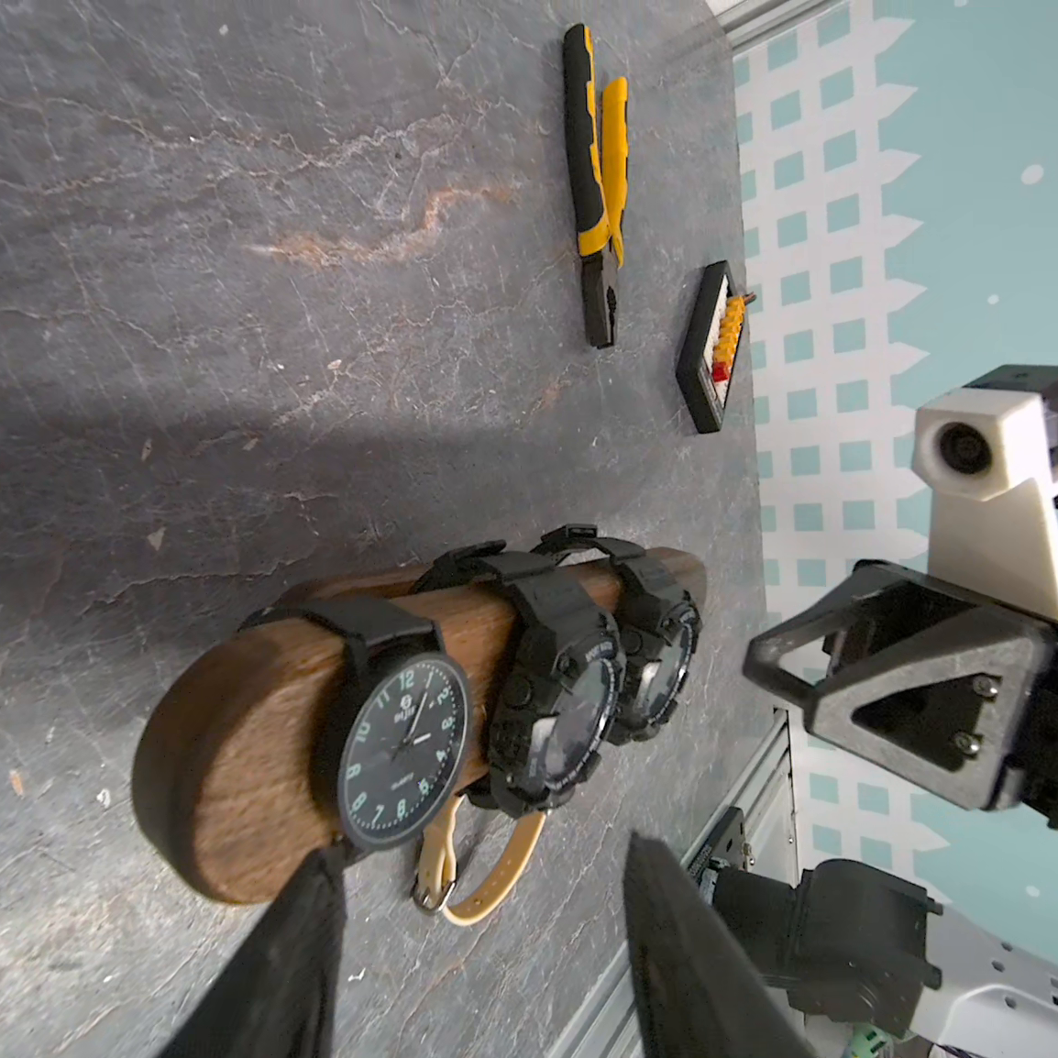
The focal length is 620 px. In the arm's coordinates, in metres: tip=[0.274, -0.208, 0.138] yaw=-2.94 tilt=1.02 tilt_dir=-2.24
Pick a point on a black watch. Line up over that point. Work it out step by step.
Black watch: pixel (660, 616)
Spot straight below the gripper: (329, 829)
Gap right in the image ≈ 0.123 m
Gap up in the image ≈ 0.036 m
Image right, in the arm's axes = (cos(yaw), sin(yaw)) = (cos(-2.94), sin(-2.94)) = (-0.980, -0.200)
Image up, in the arm's axes = (-sin(yaw), cos(yaw)) = (0.200, -0.980)
Move = gap right × image right + gap up × image up = 0.123 × (-0.980, -0.200) + 0.036 × (0.200, -0.980) = (-0.113, -0.060) m
Target = tip + move = (0.274, -0.208) + (-0.113, -0.060) = (0.161, -0.268) m
Distance to move = √((-0.113)² + (-0.060)²) = 0.128 m
Already lined up (within 0.02 m)? 0.128 ≥ 0.02, so no
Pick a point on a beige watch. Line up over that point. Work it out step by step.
Beige watch: pixel (434, 884)
Spot straight below the gripper: (329, 829)
Gap right in the image ≈ 0.112 m
Gap up in the image ≈ -0.064 m
Image right, in the arm's axes = (cos(yaw), sin(yaw)) = (cos(-2.94), sin(-2.94)) = (-0.980, -0.200)
Image up, in the arm's axes = (-sin(yaw), cos(yaw)) = (0.200, -0.980)
Move = gap right × image right + gap up × image up = 0.112 × (-0.980, -0.200) + (-0.064) × (0.200, -0.980) = (-0.123, 0.040) m
Target = tip + move = (0.274, -0.208) + (-0.123, 0.040) = (0.151, -0.168) m
Distance to move = √((-0.123)² + 0.040²) = 0.129 m
Already lined up (within 0.02 m)? 0.129 ≥ 0.02, so no
